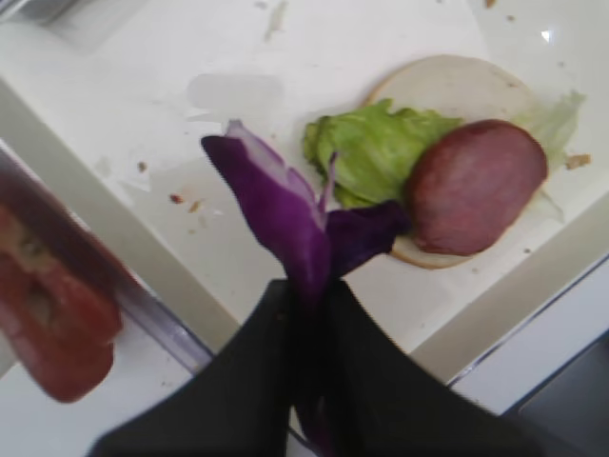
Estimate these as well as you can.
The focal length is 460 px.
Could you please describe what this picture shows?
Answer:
A dark gripper holds a piece of purple leaf above a pale tray containing a round bread-like base with green lettuce and a reddish-brown slice on it, with more reddish pieces in a container to the left.
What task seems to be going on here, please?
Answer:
A gripper seems to be adding ingredients to assemble a sandwich or burger.
So how far away from us is point (162,29) in this picture?
Answer:
Around 18.7 centimeters.
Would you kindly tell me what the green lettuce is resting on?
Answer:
The green lettuce is resting on a pale, round, bread-like base.
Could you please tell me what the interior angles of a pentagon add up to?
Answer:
The interior angles of a pentagon add up to 540 degrees.
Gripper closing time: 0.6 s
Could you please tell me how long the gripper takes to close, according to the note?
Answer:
According to the note, the gripper takes 0.6 s to close.
How much more depth does the glossy dark purple cabbage strip at (286,214) have than point (246,387)?
Answer:
Around 4.2 centimeters.
Distance of point (258,410) from the lens?
Answer:
Around 6.3 centimeters.
